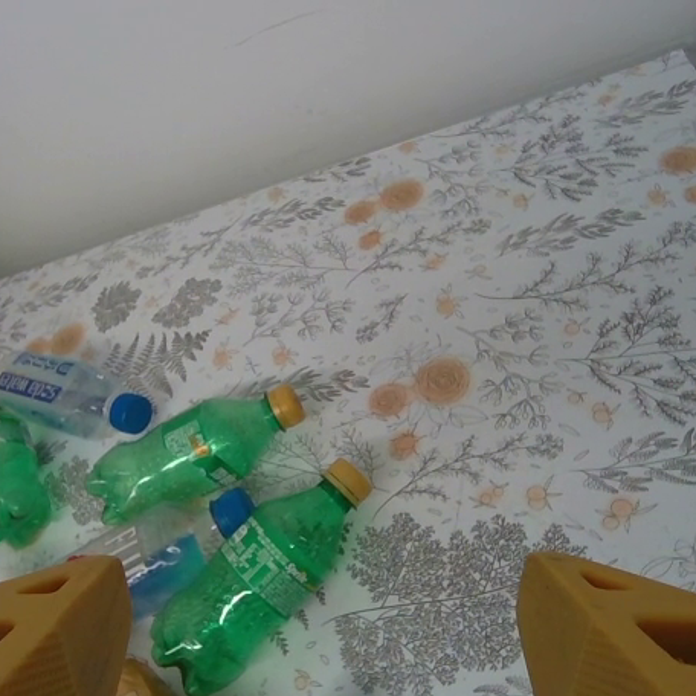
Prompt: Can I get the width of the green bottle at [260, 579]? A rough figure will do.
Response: The real-world width of the green bottle at [260, 579] is close to 6 cm.

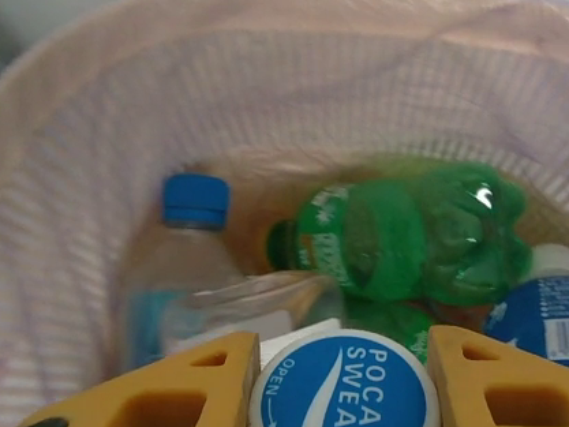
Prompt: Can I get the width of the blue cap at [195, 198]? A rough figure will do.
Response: The real-world width of the blue cap at [195, 198] is close to 3 cm.

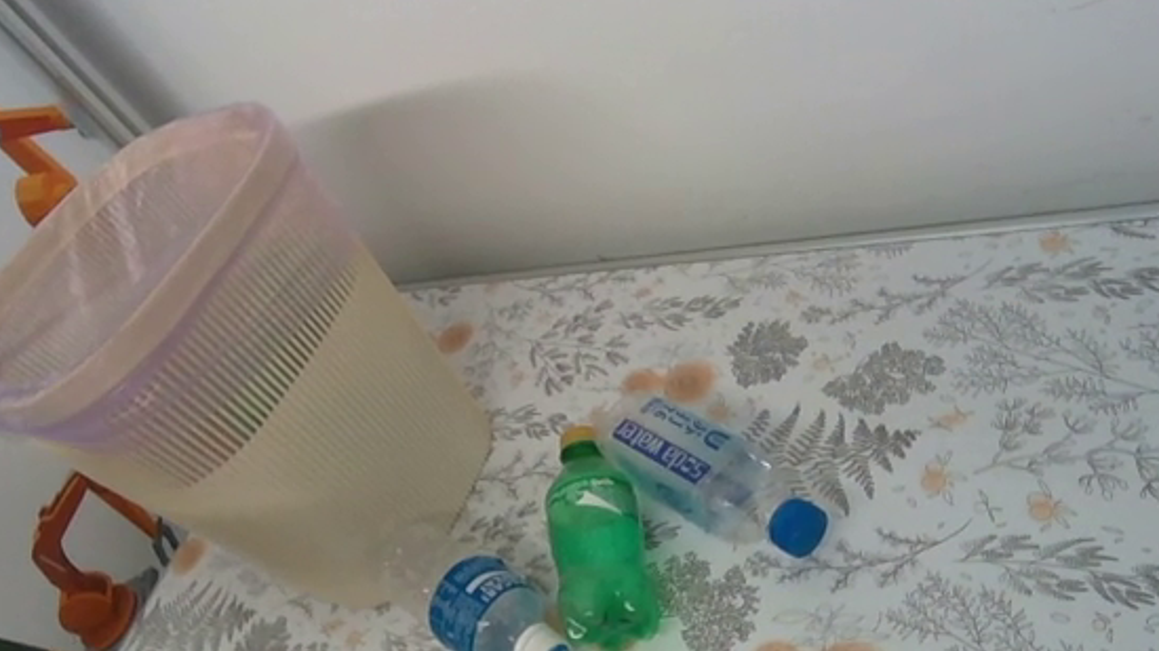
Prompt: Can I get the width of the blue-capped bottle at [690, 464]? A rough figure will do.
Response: The real-world width of the blue-capped bottle at [690, 464] is close to 6 cm.

